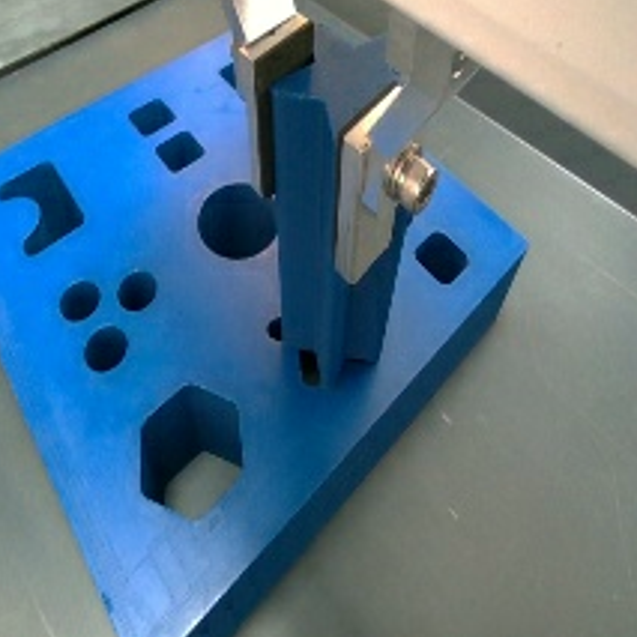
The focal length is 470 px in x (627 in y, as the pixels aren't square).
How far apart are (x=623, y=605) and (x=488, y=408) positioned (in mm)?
85

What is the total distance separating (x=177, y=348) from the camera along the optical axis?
0.204 metres

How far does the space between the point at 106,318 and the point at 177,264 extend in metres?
0.038

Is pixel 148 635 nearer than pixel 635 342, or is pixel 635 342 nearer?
pixel 148 635

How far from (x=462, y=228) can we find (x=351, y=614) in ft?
0.500

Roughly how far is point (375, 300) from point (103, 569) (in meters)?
0.121

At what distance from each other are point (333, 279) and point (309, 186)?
0.090 feet

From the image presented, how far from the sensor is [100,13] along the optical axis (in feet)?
1.338

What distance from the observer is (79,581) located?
0.669 ft

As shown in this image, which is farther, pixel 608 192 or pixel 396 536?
pixel 608 192

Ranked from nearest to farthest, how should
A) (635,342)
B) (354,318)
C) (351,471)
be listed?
(354,318) < (351,471) < (635,342)

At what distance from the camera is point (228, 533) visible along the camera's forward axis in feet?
0.558

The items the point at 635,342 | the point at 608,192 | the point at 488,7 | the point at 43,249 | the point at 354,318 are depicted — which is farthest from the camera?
the point at 608,192

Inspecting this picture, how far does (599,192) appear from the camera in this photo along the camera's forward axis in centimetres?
34.6

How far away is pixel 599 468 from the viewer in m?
0.247

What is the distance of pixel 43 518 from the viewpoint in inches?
8.46

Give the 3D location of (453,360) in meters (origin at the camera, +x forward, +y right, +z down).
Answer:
(0.248, 0.070, 0.016)

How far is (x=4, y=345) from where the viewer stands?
198 mm

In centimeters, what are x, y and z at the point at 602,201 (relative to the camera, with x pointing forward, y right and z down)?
(34.2, 20.5, -6.3)

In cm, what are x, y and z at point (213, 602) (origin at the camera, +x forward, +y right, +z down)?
(15.9, -3.6, 7.3)

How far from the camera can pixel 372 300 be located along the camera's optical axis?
178 mm

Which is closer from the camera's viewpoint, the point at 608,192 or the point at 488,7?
the point at 488,7

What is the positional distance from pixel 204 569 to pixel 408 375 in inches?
4.00
